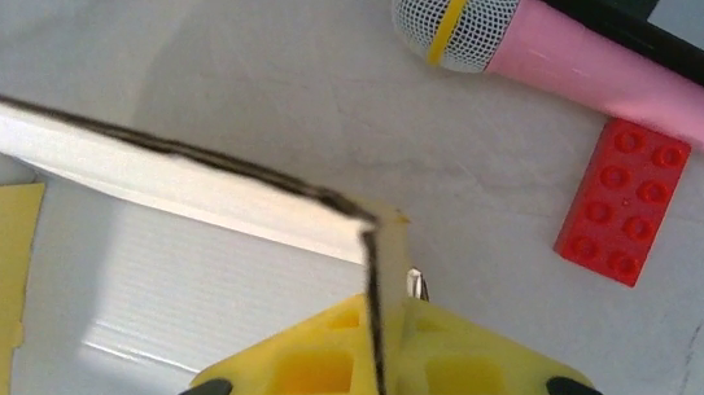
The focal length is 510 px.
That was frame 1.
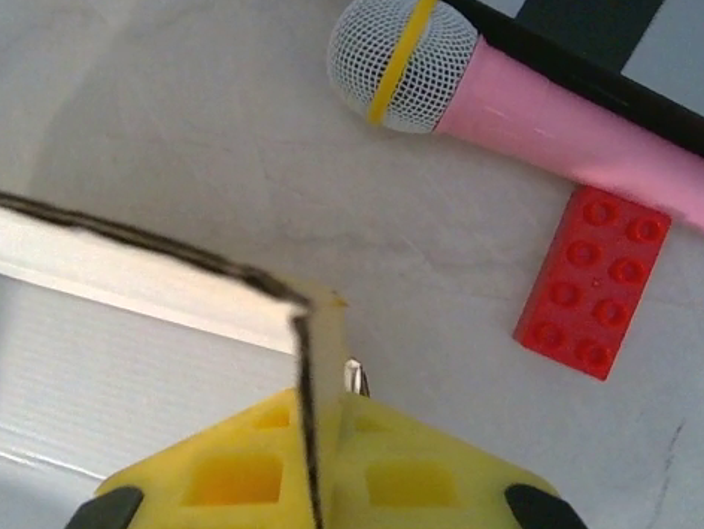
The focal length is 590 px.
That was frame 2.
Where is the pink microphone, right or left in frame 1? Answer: right
